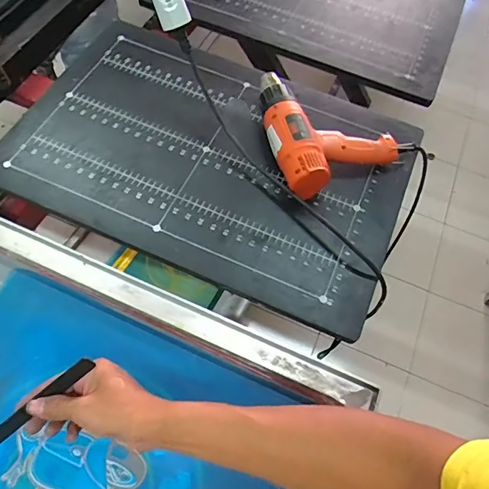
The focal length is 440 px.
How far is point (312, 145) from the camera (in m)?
0.641
